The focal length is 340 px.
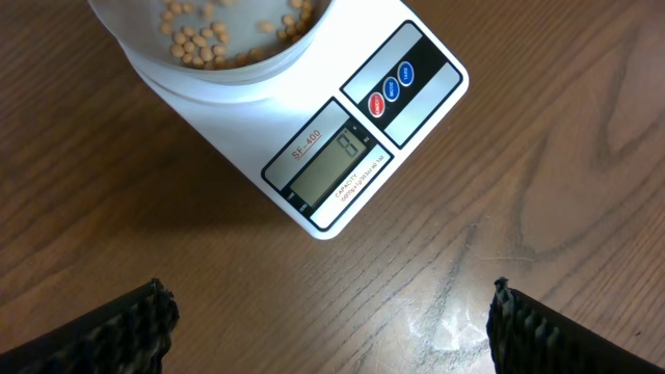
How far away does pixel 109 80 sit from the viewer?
0.739ft

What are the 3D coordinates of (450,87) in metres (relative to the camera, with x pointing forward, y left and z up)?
(0.226, -0.077, 0.067)

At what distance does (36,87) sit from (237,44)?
0.15 m

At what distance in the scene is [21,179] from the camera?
0.22 m

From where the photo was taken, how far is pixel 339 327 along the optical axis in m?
0.22

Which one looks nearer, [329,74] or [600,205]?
[329,74]

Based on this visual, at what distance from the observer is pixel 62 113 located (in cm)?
22.1

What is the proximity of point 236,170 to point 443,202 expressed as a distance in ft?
0.47

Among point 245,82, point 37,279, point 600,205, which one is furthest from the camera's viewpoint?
point 600,205

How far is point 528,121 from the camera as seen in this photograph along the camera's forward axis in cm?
24.3

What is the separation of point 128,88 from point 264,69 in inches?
4.92

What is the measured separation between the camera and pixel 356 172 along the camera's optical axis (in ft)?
0.71

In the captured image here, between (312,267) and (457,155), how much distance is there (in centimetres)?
12.7

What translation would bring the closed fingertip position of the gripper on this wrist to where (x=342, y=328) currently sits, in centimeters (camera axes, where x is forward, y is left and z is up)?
(12.8, -0.5, -6.0)

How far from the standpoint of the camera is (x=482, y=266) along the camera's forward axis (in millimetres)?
232

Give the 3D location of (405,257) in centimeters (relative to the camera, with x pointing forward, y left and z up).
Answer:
(22.9, -4.7, -4.7)

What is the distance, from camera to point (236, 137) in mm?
206

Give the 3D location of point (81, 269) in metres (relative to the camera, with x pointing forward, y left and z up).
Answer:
(0.214, 0.164, -0.053)

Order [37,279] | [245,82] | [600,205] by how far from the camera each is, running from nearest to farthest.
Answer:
[245,82], [37,279], [600,205]

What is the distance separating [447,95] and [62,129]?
0.26 meters

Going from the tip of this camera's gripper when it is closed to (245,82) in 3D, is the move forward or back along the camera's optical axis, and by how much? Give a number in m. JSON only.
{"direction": "forward", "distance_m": 0.087}

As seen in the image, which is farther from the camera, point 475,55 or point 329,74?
point 475,55

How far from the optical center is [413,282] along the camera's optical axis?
8.99 inches

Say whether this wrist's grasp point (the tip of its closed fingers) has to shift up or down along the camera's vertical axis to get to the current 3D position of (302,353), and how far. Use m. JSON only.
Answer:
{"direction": "down", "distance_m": 0.075}

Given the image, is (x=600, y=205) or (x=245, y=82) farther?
(x=600, y=205)

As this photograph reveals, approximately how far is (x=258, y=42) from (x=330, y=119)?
2.42 inches

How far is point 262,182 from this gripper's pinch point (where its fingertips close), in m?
0.12
